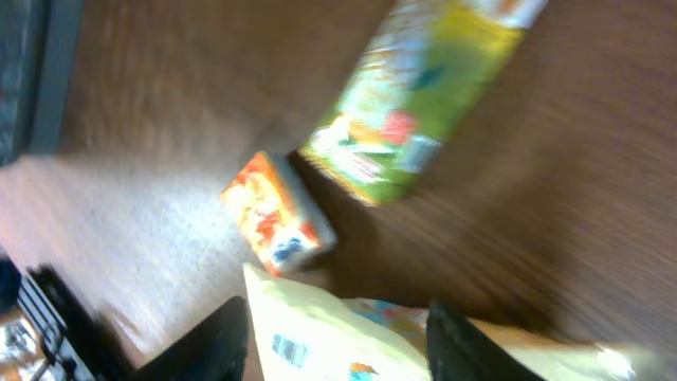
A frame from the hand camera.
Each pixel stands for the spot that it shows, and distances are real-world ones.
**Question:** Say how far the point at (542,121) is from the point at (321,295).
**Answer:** 152 millimetres

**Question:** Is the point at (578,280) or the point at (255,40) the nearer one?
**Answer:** the point at (578,280)

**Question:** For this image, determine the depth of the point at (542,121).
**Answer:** 176 millimetres

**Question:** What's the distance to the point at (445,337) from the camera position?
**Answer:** 77 millimetres

